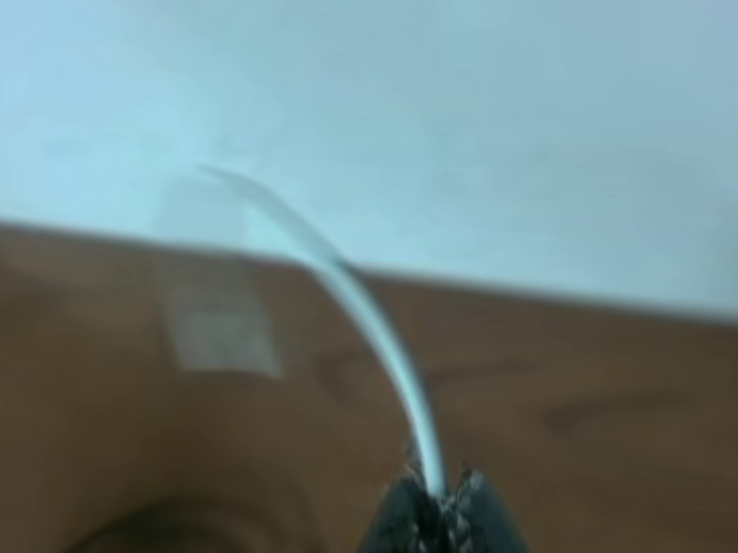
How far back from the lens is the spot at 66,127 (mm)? about 637 millimetres
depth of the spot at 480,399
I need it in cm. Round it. about 48 centimetres
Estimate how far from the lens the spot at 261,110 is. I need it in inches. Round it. about 19 inches
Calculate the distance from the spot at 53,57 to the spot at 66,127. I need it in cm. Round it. about 9 centimetres
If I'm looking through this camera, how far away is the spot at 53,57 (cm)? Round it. about 56 centimetres
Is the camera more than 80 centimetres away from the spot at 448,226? no
